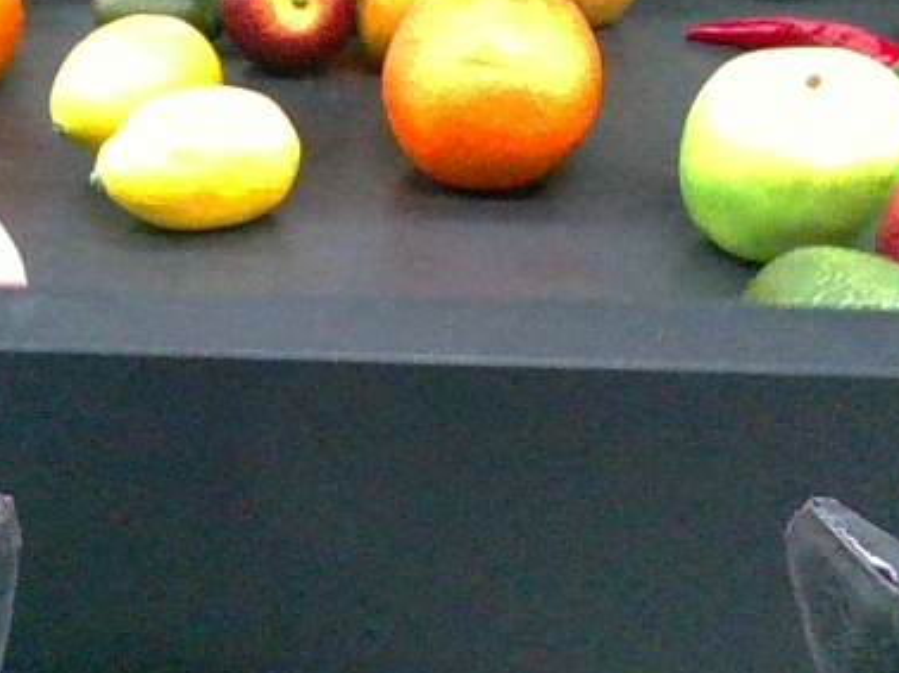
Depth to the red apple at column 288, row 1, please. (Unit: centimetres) ~54 centimetres.
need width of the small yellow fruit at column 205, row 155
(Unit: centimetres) ~6 centimetres.
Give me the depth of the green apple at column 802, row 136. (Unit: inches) ~12 inches.
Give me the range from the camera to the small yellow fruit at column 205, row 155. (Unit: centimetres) ~36 centimetres.
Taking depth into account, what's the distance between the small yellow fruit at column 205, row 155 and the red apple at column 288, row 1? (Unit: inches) ~8 inches.
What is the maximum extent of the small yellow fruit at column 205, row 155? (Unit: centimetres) ~8 centimetres.
